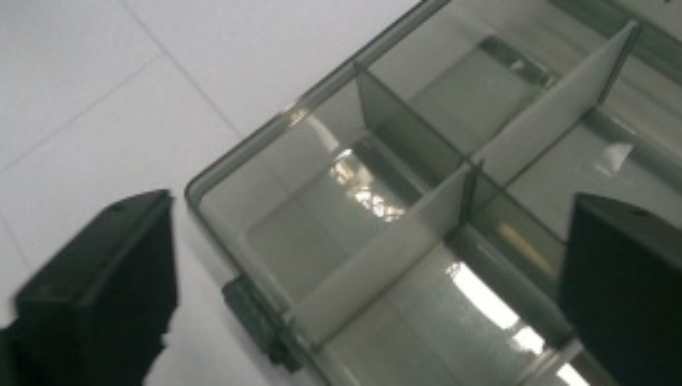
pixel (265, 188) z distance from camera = 19.0 cm
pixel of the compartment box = (491, 262)
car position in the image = car not found
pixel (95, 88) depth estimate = 22.8 cm
